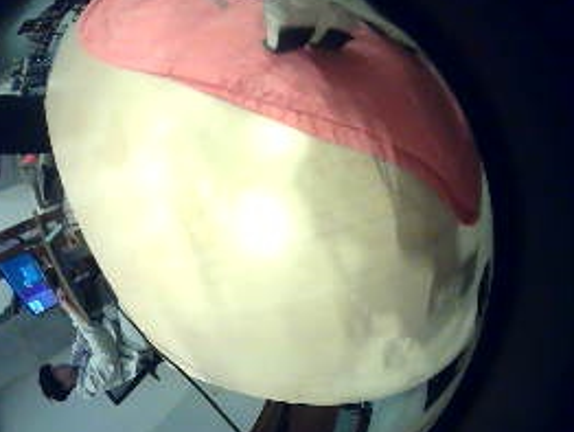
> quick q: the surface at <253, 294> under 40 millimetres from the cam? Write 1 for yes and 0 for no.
0
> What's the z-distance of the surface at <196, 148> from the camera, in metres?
0.081
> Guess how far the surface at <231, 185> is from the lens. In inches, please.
3.4
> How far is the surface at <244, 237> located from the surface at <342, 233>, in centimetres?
5.2
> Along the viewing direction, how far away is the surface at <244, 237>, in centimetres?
9.3
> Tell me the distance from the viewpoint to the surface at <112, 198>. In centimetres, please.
9.7
